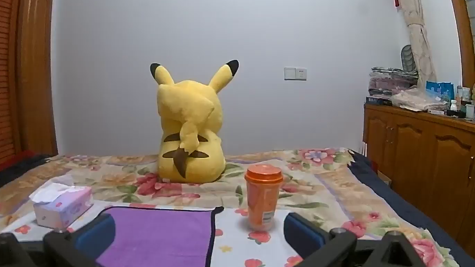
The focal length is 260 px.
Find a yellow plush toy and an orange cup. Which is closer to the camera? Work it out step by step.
Yellow plush toy: pixel (189, 107), depth ≈ 80.4 cm
Orange cup: pixel (264, 178), depth ≈ 49.9 cm
Comparison: 49.9 < 80.4
Closer to the camera: orange cup
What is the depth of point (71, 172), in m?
0.952
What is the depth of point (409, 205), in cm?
58.6
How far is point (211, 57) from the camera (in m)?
1.735
